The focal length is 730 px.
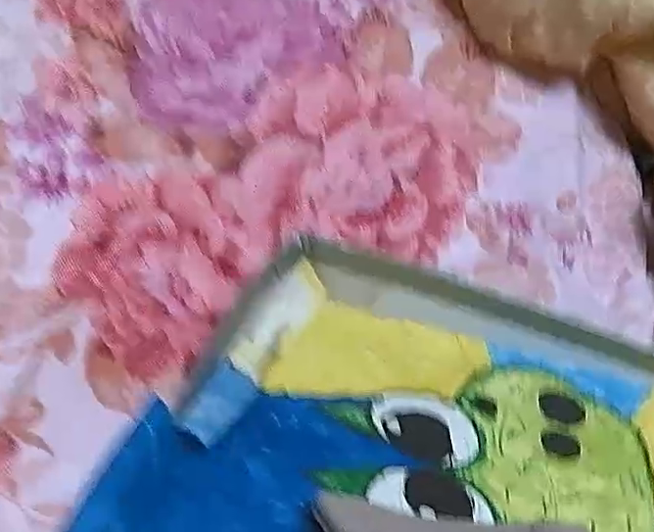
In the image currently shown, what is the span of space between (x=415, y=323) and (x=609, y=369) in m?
0.102

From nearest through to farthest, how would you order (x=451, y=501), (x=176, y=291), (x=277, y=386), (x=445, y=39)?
(x=451, y=501), (x=277, y=386), (x=176, y=291), (x=445, y=39)

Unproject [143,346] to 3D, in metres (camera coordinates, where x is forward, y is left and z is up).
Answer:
(0.329, 0.085, -0.034)

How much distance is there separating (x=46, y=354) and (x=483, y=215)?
0.873ft

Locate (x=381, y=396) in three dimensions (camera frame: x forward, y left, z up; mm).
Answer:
(330, -24, -59)

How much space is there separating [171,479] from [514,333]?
190 mm

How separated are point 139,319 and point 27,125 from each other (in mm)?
130

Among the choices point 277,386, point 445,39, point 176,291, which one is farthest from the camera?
point 445,39

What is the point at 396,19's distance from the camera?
0.466 metres

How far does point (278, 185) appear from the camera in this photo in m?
0.407

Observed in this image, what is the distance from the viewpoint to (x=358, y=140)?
0.426m

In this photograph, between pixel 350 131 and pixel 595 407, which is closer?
pixel 595 407

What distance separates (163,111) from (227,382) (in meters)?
0.183

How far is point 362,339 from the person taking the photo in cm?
35.4

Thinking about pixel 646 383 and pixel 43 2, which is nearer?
pixel 646 383

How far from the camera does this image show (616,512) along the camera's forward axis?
29.4cm

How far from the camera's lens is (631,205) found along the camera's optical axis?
1.581 feet

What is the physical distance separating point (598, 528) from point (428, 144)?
248 millimetres

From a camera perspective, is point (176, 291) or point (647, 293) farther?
point (647, 293)

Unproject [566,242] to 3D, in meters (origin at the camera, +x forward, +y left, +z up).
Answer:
(0.438, -0.147, 0.016)

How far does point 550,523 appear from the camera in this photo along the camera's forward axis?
270 millimetres

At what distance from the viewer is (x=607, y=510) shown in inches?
11.54

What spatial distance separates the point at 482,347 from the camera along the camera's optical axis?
35.9 centimetres
